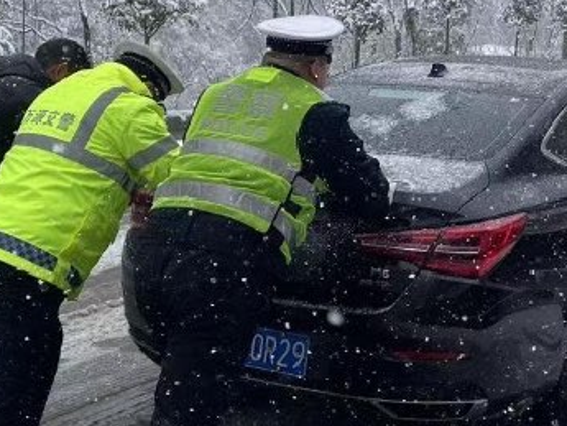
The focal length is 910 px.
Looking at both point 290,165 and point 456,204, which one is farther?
point 456,204

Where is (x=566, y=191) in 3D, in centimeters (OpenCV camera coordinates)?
(126, -9, 396)

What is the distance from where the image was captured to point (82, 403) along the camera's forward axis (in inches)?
179

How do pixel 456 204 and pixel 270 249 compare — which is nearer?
pixel 270 249

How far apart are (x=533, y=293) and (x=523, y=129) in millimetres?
789

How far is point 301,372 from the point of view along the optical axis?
3558 mm

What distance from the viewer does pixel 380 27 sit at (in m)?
22.4

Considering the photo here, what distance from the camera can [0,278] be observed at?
3146 millimetres

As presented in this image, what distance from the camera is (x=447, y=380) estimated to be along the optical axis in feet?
11.4

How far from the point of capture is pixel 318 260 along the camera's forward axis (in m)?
3.52

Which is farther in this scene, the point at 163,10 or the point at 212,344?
the point at 163,10

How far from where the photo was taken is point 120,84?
3.26 meters

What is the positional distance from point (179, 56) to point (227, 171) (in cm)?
6073

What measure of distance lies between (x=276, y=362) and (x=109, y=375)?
5.15 feet

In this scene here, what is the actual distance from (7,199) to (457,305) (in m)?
1.63

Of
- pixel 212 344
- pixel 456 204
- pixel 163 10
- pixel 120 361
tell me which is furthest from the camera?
pixel 163 10

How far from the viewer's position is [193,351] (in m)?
2.88

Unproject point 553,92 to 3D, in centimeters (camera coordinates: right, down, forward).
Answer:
(131, -59, 432)

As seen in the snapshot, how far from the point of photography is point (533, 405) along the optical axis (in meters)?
3.93

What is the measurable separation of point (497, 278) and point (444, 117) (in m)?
1.01

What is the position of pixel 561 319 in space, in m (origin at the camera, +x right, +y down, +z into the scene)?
(1.18, 0.46, 3.81)

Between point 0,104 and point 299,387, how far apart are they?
1.59m

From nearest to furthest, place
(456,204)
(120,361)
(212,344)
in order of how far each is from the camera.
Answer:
(212,344)
(456,204)
(120,361)
